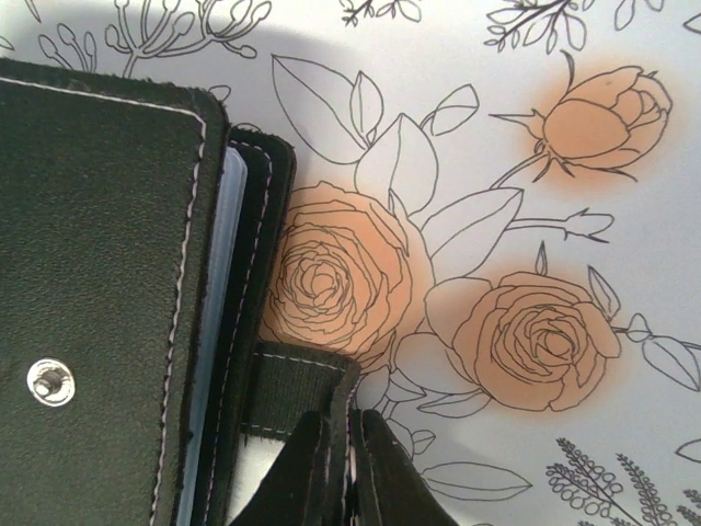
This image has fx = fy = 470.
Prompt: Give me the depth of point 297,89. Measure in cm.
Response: 9.0

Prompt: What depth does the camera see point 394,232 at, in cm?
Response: 8.9

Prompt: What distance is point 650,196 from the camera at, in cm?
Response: 7.9

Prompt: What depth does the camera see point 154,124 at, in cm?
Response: 6.9

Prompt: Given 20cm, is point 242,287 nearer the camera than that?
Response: yep

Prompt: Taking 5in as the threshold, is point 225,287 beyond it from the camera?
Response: nope

